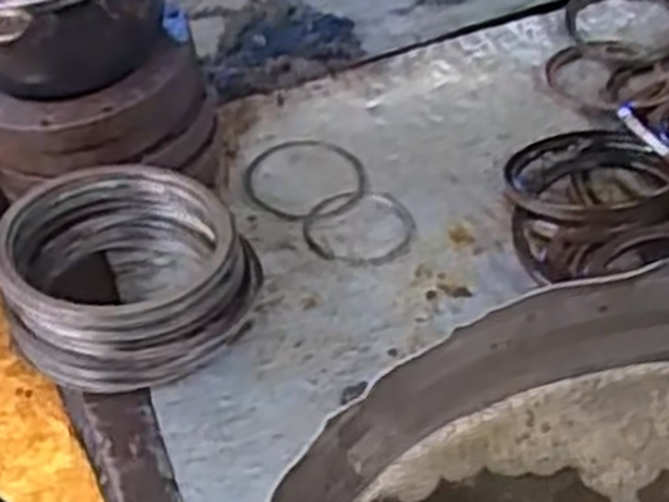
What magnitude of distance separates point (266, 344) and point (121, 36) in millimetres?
329

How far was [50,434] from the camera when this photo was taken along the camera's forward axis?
3.090 ft

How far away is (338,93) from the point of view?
1.25 m

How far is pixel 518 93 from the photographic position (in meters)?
1.27

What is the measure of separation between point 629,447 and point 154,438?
1.513ft

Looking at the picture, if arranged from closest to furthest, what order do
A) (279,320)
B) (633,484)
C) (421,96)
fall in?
1. (633,484)
2. (279,320)
3. (421,96)

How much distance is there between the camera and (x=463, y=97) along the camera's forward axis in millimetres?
1267

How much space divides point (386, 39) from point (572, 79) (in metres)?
0.26

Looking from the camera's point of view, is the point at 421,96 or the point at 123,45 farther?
the point at 421,96

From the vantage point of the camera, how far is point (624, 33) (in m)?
1.37

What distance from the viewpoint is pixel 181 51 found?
108.7 centimetres

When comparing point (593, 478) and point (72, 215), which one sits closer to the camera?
point (593, 478)

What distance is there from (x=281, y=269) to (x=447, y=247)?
17.5 cm

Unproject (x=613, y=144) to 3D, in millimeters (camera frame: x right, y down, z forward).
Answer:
(302, -115, 1155)

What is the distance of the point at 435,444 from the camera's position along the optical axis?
56.5 centimetres

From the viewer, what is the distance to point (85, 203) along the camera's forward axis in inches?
39.97

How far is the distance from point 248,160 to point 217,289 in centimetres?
29.3

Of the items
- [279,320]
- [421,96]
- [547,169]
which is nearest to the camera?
[279,320]

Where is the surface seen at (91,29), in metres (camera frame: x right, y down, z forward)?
(-0.227, -0.206, 1.000)

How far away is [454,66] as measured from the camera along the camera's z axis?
4.221 feet

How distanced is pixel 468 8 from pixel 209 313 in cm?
74.4

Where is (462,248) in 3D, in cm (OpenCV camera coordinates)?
(13.2, -0.2, 109.2)
